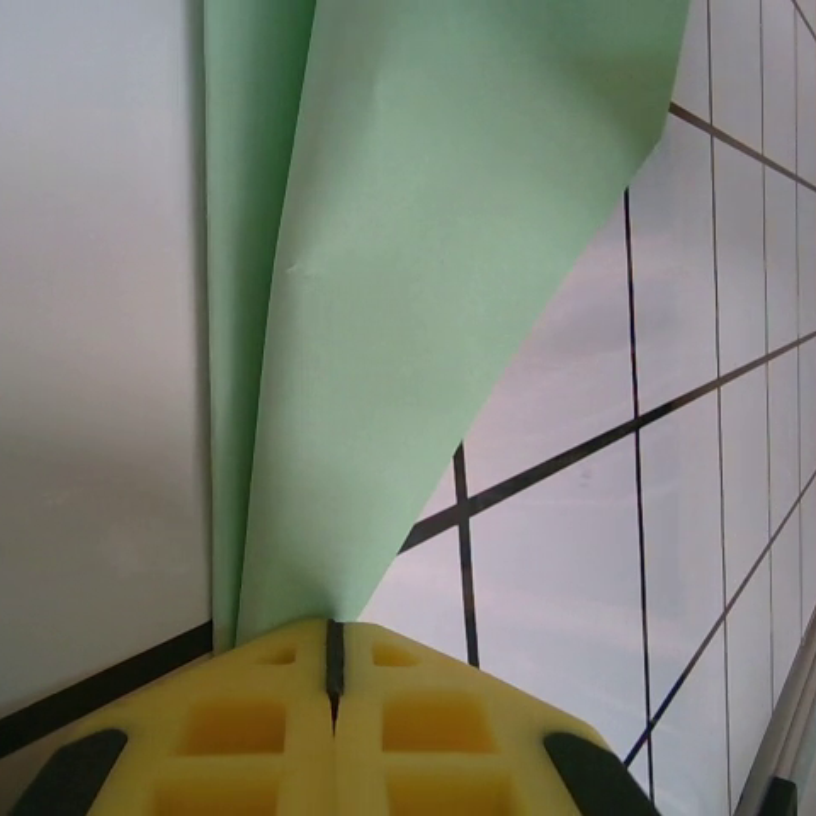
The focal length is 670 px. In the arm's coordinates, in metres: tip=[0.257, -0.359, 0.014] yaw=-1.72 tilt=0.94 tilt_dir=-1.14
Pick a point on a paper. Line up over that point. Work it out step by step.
Paper: at (454, 264)
Where the gripper would land: (297, 645)
Gap right in the image ≈ 0.012 m
Gap up in the image ≈ 0.055 m
Image right, in the arm's axes = (cos(yaw), sin(yaw)) = (cos(-1.72), sin(-1.72)) = (-0.149, -0.989)
Image up, in the arm's axes = (-sin(yaw), cos(yaw)) = (0.989, -0.149)
Move = gap right × image right + gap up × image up = 0.012 × (-0.149, -0.989) + 0.055 × (0.989, -0.149) = (0.053, -0.020) m
Target = tip + move = (0.257, -0.359) + (0.053, -0.020) = (0.310, -0.379) m
Distance to move = √(0.053² + (-0.020)²) = 0.057 m
Lined up to begin with (within 0.02 m)? 0.057 ≥ 0.02, so no
